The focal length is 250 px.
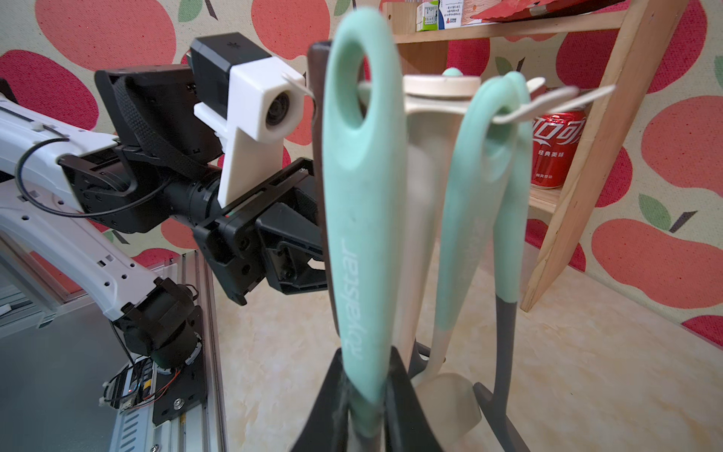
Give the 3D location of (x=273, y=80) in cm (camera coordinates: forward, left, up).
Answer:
(11.3, 4.0, 5.7)

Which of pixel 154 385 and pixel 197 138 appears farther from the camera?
pixel 154 385

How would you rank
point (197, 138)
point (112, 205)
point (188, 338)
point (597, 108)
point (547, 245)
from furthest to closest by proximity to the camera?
point (188, 338), point (547, 245), point (597, 108), point (112, 205), point (197, 138)

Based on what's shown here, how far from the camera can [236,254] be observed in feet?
0.489

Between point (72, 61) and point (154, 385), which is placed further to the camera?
point (72, 61)

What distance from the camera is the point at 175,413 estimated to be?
0.379 m

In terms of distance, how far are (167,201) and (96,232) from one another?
0.781 feet

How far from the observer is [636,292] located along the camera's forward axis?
0.499 metres

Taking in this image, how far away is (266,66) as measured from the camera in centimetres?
11.7

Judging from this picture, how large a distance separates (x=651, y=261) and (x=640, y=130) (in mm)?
225

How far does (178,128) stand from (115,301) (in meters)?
0.306

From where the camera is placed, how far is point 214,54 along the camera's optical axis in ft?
0.377

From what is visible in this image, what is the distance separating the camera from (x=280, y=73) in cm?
11.5

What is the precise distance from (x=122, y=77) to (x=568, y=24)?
1.415ft

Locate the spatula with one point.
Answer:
[362, 234]

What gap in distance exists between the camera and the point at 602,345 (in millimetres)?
419

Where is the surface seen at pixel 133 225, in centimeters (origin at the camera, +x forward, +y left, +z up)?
(20.8, 18.9, -0.6)

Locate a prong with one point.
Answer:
[552, 101]

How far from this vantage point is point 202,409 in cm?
38.6
